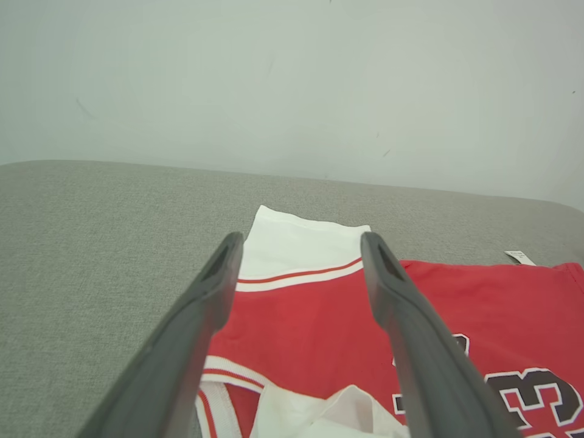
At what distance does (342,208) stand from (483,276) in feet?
0.564

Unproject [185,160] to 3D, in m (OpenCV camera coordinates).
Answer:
(-0.206, -0.112, 0.572)

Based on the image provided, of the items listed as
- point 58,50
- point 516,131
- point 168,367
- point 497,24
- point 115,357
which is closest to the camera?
point 168,367

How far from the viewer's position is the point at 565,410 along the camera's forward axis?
212 millimetres

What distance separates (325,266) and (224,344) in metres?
0.115

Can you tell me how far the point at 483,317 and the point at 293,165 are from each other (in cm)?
43.2

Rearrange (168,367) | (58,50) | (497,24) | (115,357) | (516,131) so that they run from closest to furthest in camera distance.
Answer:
(168,367) < (115,357) < (58,50) < (497,24) < (516,131)

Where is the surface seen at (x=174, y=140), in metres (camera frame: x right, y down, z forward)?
(-0.219, -0.146, 0.546)

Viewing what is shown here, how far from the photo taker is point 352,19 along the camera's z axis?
1.539 ft

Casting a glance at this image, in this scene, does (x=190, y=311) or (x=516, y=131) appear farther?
(x=516, y=131)

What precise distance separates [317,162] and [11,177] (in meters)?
0.474

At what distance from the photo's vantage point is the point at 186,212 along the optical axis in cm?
32.7

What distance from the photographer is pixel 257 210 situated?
0.348 m

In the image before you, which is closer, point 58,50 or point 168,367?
point 168,367

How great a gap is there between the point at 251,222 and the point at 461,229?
0.277 meters

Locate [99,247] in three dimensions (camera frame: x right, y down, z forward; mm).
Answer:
(-176, 26, 270)

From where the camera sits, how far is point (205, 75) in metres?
0.492

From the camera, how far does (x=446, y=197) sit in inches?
18.96

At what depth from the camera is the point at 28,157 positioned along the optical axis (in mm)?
530

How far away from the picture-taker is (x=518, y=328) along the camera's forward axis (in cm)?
26.3

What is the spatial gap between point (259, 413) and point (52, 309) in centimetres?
17.3

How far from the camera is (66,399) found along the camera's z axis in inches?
6.94

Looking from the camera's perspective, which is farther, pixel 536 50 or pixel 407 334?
pixel 536 50
